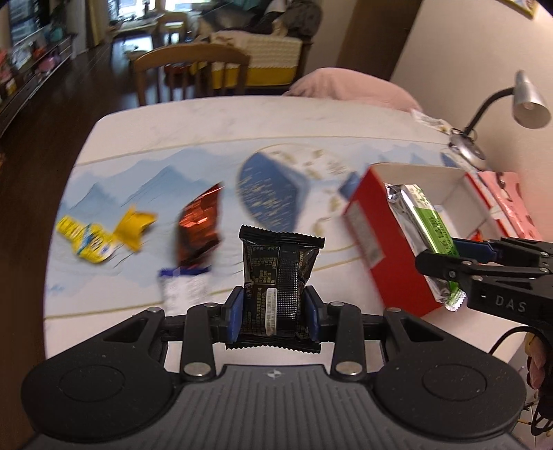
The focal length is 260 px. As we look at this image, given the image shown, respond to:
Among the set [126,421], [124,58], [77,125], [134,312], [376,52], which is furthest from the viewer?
[124,58]

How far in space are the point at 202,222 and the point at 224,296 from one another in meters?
0.093

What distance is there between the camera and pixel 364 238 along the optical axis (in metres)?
0.364

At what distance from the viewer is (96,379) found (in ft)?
0.152

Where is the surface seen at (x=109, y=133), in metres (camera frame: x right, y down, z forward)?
(-0.345, -0.204, 0.437)

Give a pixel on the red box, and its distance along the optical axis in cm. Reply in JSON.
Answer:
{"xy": [384, 249], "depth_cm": 32.4}

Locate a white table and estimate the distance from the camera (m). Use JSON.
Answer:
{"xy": [207, 118], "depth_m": 0.508}

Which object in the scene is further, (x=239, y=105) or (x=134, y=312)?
(x=239, y=105)

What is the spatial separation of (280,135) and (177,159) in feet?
0.705

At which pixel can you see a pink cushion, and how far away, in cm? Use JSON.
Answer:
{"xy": [353, 87], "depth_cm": 80.1}

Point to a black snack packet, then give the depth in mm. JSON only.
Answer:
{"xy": [277, 273], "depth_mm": 147}

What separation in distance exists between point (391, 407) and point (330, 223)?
36.6 cm

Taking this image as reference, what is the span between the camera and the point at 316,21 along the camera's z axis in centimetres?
153.9

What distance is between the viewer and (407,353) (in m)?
0.061

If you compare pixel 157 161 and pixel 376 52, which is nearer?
pixel 157 161

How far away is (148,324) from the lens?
0.266ft

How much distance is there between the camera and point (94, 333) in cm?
23.9

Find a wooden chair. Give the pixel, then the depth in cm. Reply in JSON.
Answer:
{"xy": [190, 76], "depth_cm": 187.6}

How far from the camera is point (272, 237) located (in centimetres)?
15.9

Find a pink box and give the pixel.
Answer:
[512, 201]

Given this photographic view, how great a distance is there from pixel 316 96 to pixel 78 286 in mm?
890

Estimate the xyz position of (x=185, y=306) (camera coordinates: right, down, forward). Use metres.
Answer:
(-0.098, 0.084, 0.270)

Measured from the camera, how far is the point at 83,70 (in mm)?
2188
